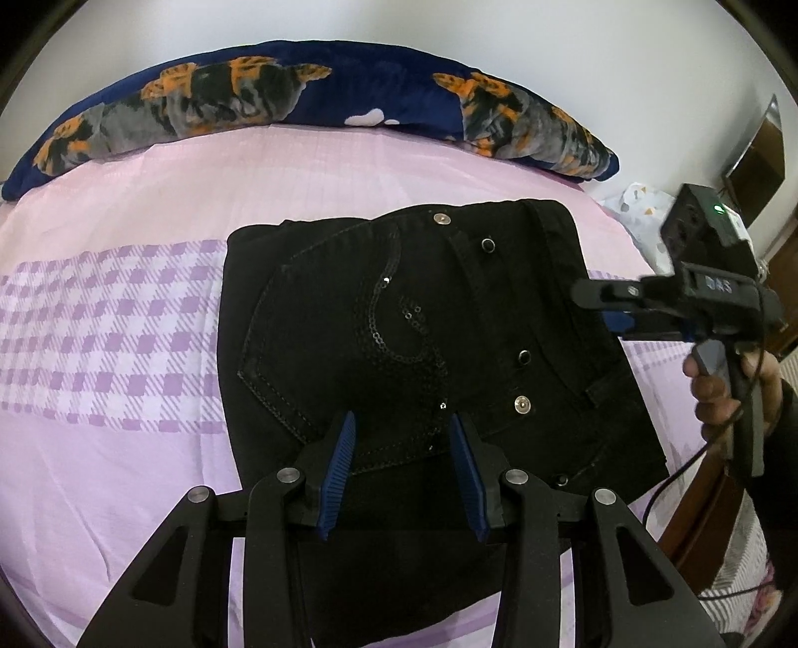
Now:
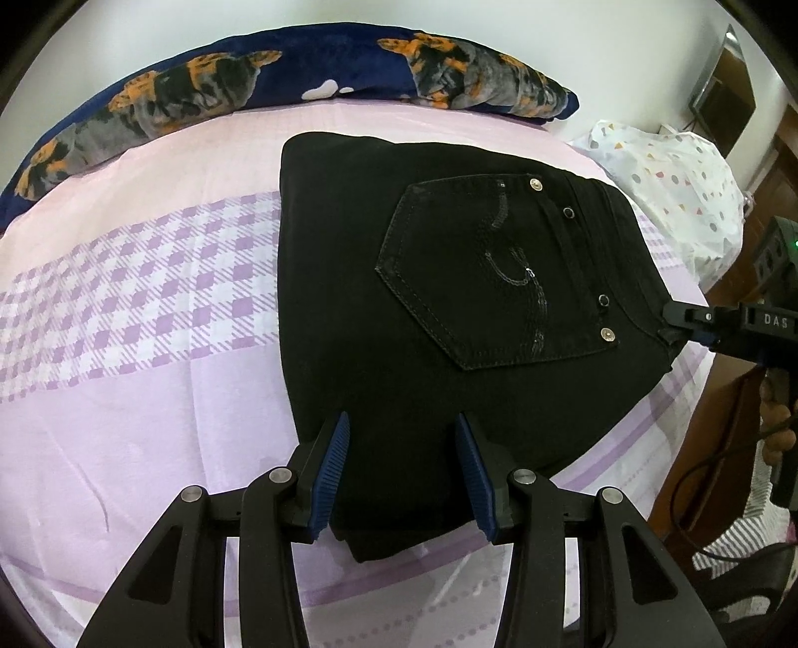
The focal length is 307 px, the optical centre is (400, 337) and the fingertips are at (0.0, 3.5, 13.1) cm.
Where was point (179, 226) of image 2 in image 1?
[195, 262]
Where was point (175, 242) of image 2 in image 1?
[190, 283]
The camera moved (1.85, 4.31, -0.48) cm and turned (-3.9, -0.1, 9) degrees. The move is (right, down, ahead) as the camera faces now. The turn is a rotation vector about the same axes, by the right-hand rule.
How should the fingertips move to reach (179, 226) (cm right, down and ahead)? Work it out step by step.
In image 1: (195, 262)
Lens distortion: too large to triangulate
Depth ≈ 17.6 cm
Right of the camera ≈ -16.7 cm
Down from the camera ≈ -8.4 cm
Offset = (right, down, depth) - fingertips = (-16.7, -8.4, 17.6) - (0.0, 3.5, 13.1) = (-16.7, -11.9, 4.5) cm
If I closed now, would that point be between the fingertips? no
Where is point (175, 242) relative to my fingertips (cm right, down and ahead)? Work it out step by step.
In image 1: (190, 283)
Lens distortion: too large to triangulate
Depth ≈ 16.8 cm
Right of the camera ≈ -16.1 cm
Down from the camera ≈ -6.8 cm
Offset = (right, down, depth) - fingertips = (-16.1, -6.8, 16.8) - (0.0, 3.5, 13.1) = (-16.1, -10.3, 3.7) cm
If I closed now, would that point be between the fingertips? no
